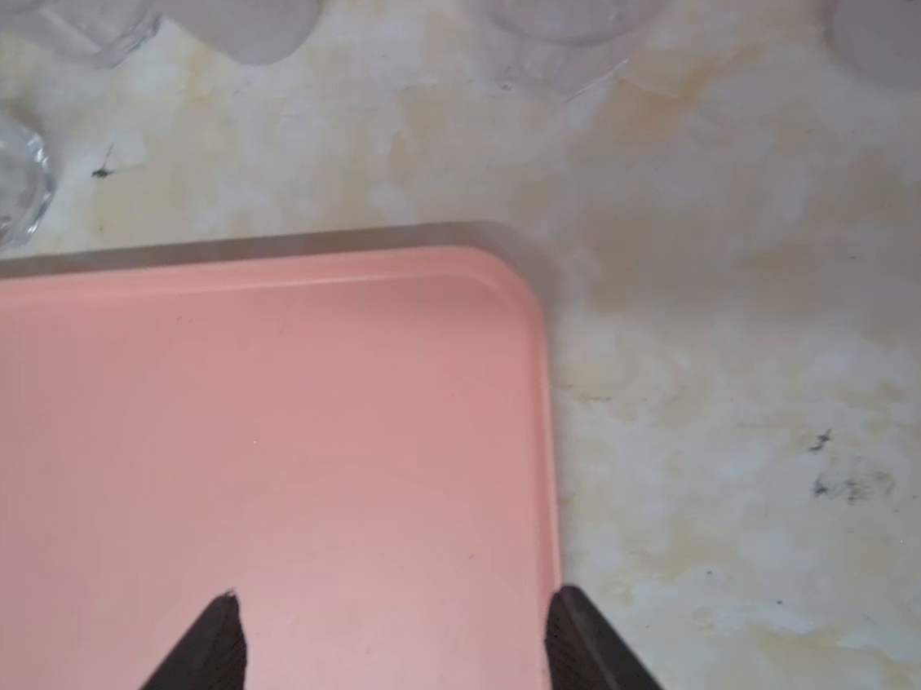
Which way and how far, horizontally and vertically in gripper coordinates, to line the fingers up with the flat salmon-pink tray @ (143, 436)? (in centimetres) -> Left: 10.8 centimetres / down: 6.7 centimetres.
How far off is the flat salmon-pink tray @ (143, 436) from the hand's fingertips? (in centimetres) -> About 18.1 centimetres.
